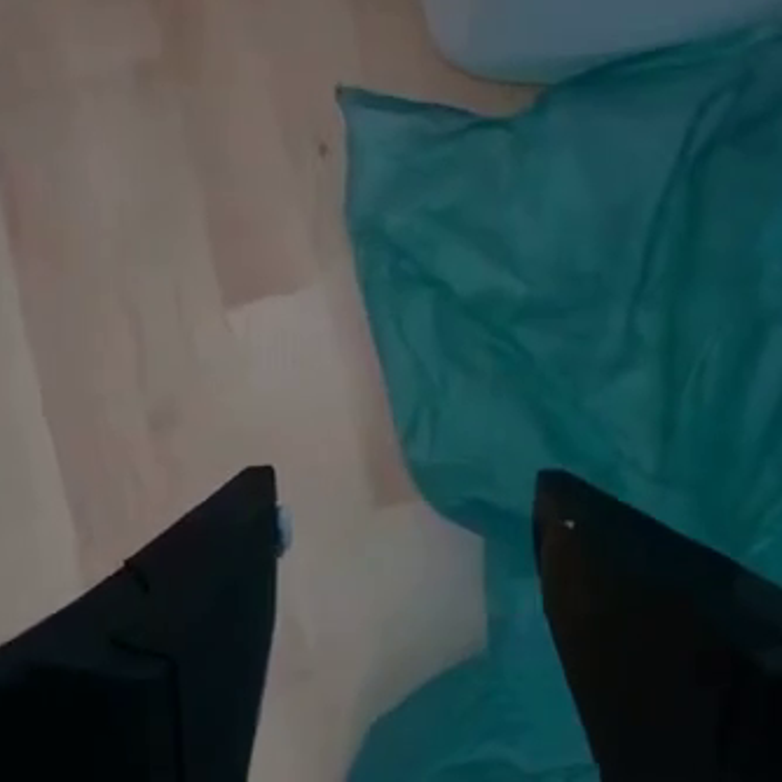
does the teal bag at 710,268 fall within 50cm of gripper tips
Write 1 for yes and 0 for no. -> 1
